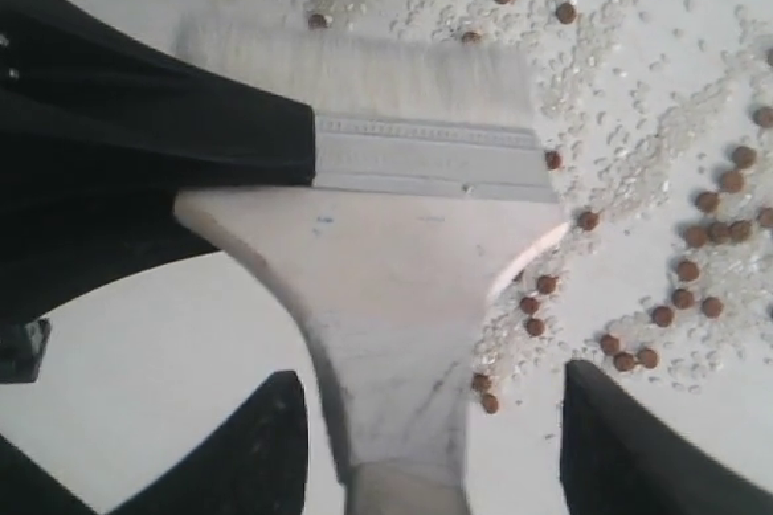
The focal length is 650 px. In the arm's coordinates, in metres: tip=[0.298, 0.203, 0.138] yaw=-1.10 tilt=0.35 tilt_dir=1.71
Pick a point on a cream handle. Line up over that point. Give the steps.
Cream handle: pixel (397, 285)
Going straight down, the gripper lands at: (429, 416)
Error right in the picture ≈ -0.011 m
Error up in the picture ≈ 0.021 m
Picture right, in the arm's axes = (cos(yaw), sin(yaw)) = (cos(-1.10), sin(-1.10)) = (0.454, -0.891)
Picture up, in the arm's axes = (-sin(yaw), cos(yaw)) = (0.891, 0.454)
Move = error right * picture right + error up * picture up = -0.011 * (0.454, -0.891) + 0.021 * (0.891, 0.454) = (0.014, 0.019) m
Goal = tip + move = (0.298, 0.203) + (0.014, 0.019) = (0.312, 0.222) m
Length of the move = sqrt(0.014^2 + 0.019^2) = 0.024 m
Lined up to begin with (within 0.02 m)? 0.024 >= 0.02, so no
